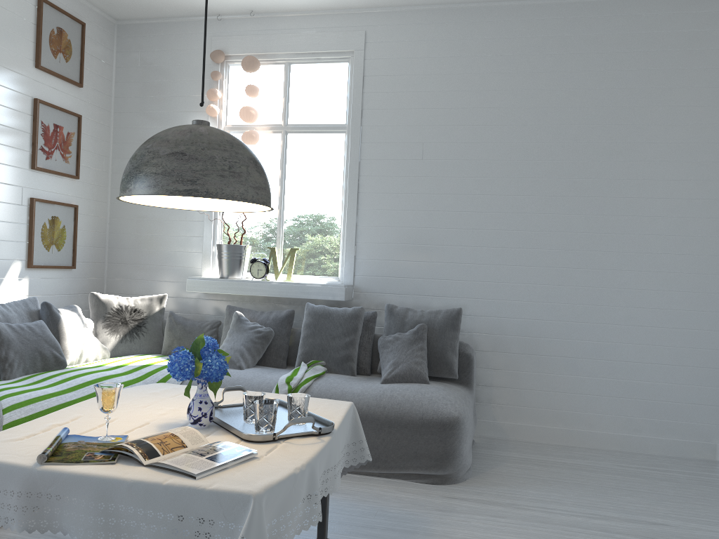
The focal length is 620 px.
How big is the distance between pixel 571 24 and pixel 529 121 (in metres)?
0.85

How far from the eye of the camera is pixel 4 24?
4.77 m

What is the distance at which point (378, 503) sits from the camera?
3641 mm

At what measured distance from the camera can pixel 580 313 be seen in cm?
514

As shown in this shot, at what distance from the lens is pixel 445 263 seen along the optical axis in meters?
5.39

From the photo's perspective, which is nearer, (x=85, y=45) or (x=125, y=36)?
(x=85, y=45)

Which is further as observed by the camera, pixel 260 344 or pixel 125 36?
pixel 125 36

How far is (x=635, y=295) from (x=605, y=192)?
0.87m

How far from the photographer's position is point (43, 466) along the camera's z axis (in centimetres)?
189

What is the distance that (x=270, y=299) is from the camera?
5.76 m

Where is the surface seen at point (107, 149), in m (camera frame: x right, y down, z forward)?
(-2.46, -1.28, 6.07)

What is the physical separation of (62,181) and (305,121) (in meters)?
2.22

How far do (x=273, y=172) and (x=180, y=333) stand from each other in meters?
1.71

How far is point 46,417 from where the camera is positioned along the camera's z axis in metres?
2.49

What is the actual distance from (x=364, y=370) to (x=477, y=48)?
9.49 ft

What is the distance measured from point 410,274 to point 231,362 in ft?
5.62

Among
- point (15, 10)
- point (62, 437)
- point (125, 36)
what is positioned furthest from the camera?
point (125, 36)

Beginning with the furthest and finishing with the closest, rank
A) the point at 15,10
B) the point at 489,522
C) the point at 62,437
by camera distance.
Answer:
the point at 15,10 → the point at 489,522 → the point at 62,437

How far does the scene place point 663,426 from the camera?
5.01 meters

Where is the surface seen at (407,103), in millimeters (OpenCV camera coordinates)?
(422, -1555, 5458)

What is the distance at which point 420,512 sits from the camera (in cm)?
353

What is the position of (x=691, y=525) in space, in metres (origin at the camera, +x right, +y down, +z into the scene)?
(1.88, 1.39, 3.54)

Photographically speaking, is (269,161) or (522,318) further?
(269,161)
